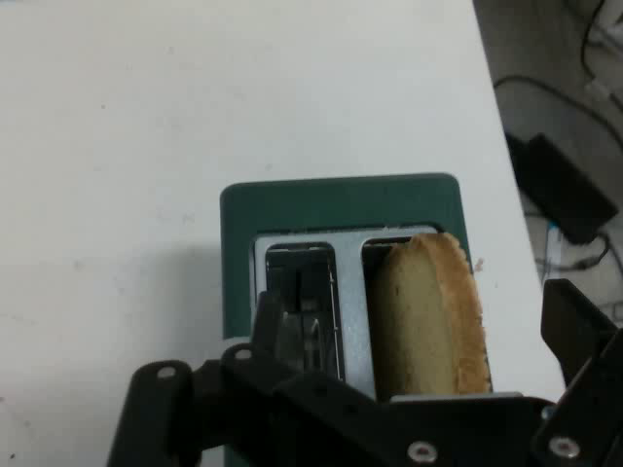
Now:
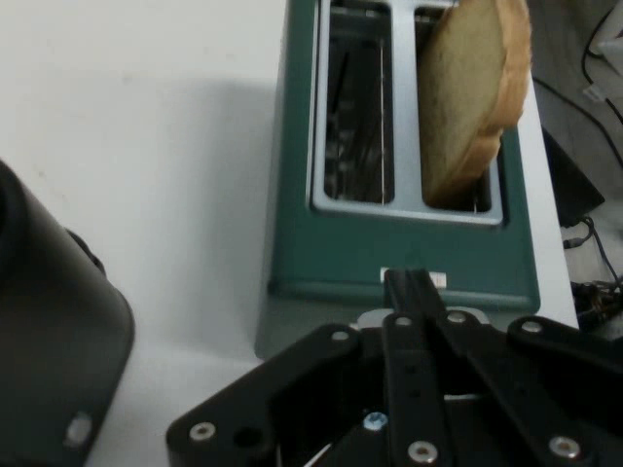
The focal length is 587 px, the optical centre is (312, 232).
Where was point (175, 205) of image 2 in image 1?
hidden
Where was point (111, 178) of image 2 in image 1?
[72, 385]
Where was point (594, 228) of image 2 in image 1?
[610, 242]
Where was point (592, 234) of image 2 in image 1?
[608, 249]
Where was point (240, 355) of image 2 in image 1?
out of view
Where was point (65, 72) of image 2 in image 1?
[13, 264]
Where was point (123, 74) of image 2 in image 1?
[74, 256]
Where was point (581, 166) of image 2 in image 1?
[591, 172]
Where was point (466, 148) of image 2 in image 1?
hidden
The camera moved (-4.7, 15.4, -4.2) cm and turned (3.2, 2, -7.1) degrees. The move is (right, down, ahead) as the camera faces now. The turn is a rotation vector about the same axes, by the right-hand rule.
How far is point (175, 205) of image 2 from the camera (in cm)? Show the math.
In image 1: hidden, so can't triangulate
Depth: about 45.7 cm
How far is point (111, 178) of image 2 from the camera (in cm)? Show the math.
In image 1: (72, 385)
Lens distortion: small
With the camera's turn undone = (72, 385) rotated by (-3.2, -2, 7.1) degrees = (24, 390)
Shift in y = 390 - 178 = 212 px
Pixels from centre = 390 - 232 = 158 px
Depth = (focal length * move down - pixels from centre * move ahead) / shift = (587 * 15.4 - 158 * (-4.2)) / 212 = (9039.8 - (-663.6)) / 212 = 9703.4 / 212 = 45.8 cm
